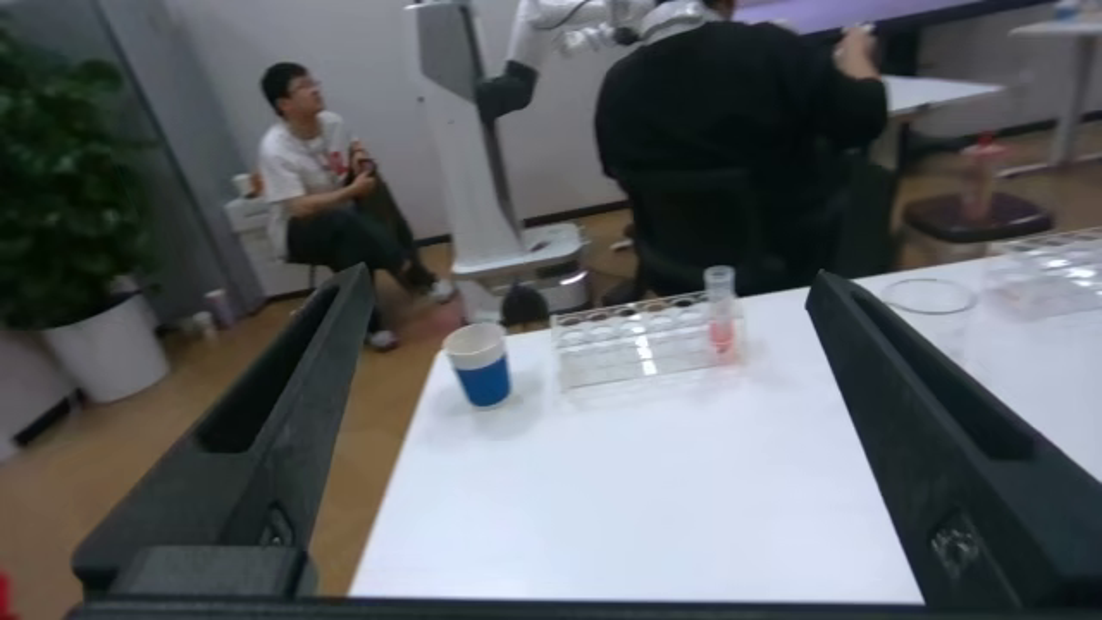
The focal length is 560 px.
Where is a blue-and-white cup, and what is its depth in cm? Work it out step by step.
Pixel: (476, 343)
Edges: (472, 326), (481, 407)
Size in the image = sqrt((481 - 472)^2 + (407 - 326)^2) = 81 px
True size: about 10.3 cm
Depth = focal length * true size / size in the image = 560 * 10.3 / 81 = 71.2 cm
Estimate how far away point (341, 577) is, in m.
1.393
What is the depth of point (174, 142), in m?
2.814
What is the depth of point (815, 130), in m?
1.160
